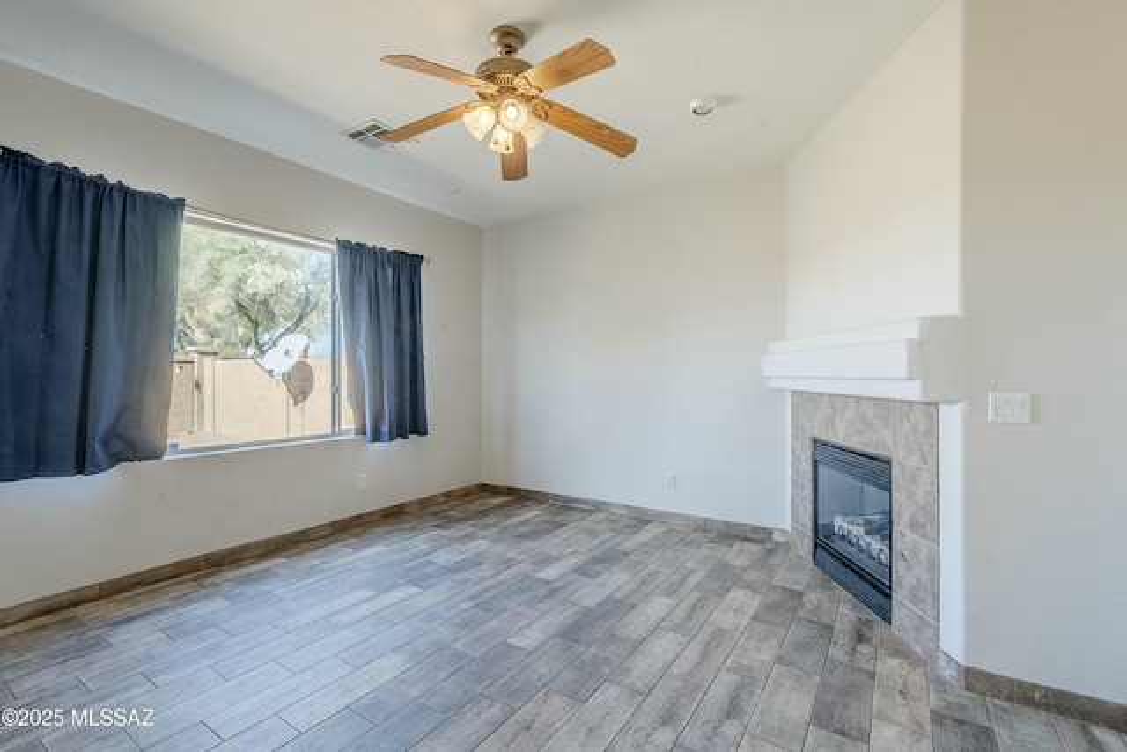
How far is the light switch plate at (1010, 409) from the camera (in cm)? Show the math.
Edges: (987, 408), (1032, 408)
True size ≈ 18.0 cm
Size in the image = 1032 − 987 = 45 px
Focal length ≈ 480 px
Depth = focal length × true size ÷ size in the image = 480 × 18.0 ÷ 45 = 192.0 cm
